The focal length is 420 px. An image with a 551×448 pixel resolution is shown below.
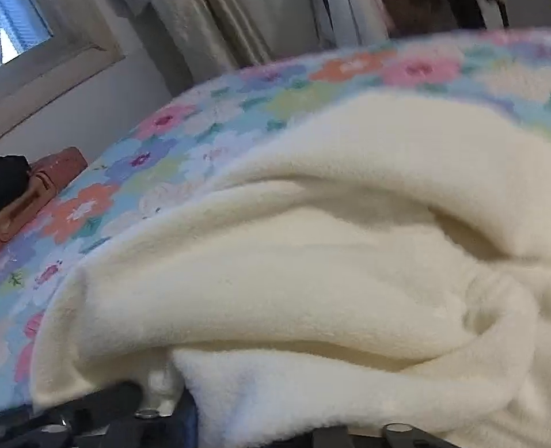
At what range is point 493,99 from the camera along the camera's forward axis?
0.514 meters

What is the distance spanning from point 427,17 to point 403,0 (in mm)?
83

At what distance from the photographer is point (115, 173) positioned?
31.02 inches

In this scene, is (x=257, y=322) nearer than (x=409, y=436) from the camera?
No

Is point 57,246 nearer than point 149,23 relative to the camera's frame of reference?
Yes

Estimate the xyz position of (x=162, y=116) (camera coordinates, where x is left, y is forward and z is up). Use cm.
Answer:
(27.6, 102.1, 27.7)

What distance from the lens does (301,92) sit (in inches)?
30.70

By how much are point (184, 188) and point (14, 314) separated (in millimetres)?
301

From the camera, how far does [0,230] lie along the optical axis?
0.756 m

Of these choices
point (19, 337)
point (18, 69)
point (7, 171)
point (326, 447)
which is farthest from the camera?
point (18, 69)

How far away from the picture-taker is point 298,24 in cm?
160.0

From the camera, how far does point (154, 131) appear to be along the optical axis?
3.068 ft

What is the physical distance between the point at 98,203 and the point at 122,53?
1.032 m

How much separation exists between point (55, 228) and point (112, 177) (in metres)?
0.153

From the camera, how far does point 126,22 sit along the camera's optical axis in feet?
4.908

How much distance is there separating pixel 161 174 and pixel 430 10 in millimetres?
940

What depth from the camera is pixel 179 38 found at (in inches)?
54.77

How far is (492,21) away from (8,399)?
1.407 metres

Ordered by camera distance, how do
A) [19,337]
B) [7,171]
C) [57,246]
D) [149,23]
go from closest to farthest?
[19,337], [57,246], [7,171], [149,23]

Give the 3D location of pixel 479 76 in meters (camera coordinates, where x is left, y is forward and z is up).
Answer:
(-0.322, 0.588, 0.241)

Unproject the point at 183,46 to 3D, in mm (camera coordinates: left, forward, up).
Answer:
(307, 1406, 645)

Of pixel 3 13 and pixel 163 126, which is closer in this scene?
pixel 163 126

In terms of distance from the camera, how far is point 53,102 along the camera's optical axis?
121.3cm
